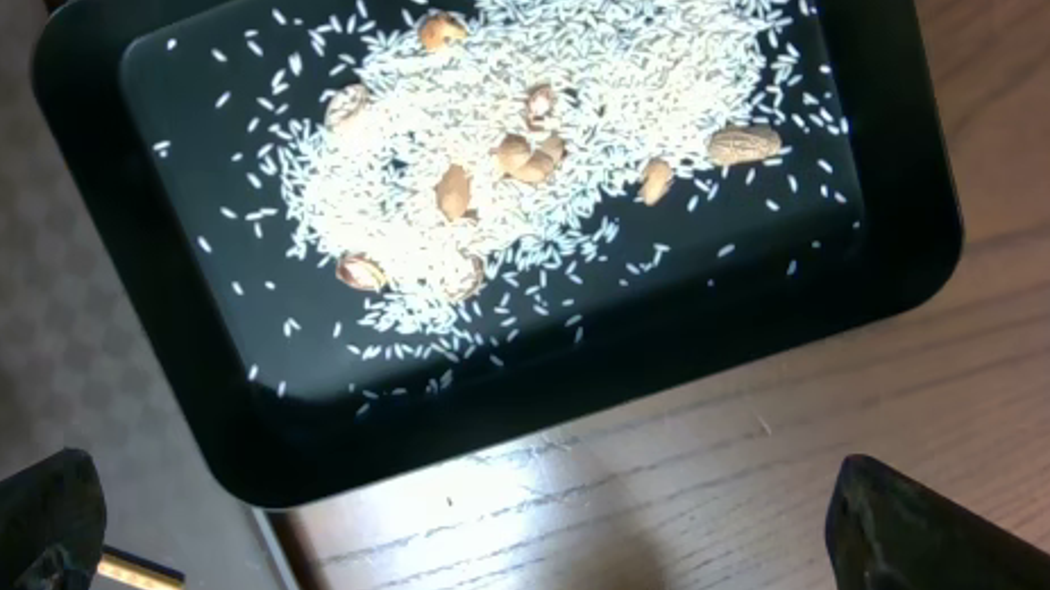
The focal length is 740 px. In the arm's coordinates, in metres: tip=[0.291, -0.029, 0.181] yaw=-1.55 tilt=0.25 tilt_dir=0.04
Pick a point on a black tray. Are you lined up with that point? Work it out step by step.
Black tray: pixel (849, 253)
Going straight down, the gripper lands at: (460, 252)
Gap right in the image ≈ 0.150 m
Gap up in the image ≈ 0.001 m
Image right, in the arm's axes = (cos(yaw), sin(yaw)) = (cos(-1.55), sin(-1.55)) = (0.021, -1.000)
Image up, in the arm's axes = (-sin(yaw), cos(yaw)) = (1.000, 0.021)
Move = gap right × image right + gap up × image up = 0.150 × (0.021, -1.000) + 0.001 × (1.000, 0.021) = (0.004, -0.150) m
Goal = tip + move = (0.291, -0.029) + (0.004, -0.150) = (0.295, -0.179) m
Length of the move = √(0.004² + (-0.150)²) = 0.150 m
Lined up (within 0.02 m)? 0.150 ≥ 0.02, so no
